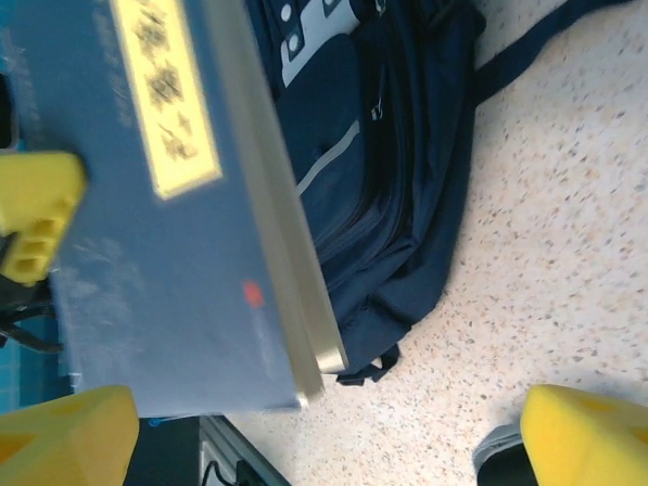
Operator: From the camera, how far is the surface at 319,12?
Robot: 36.2 cm.
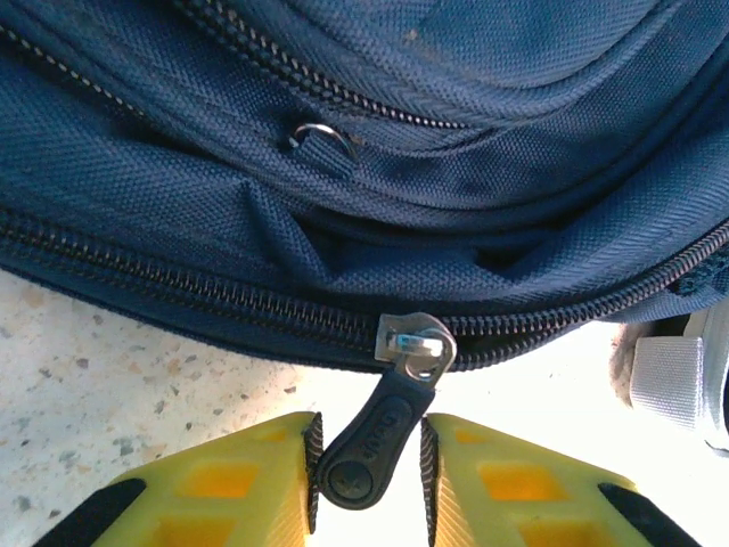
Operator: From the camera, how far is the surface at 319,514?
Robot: 11.8 cm.
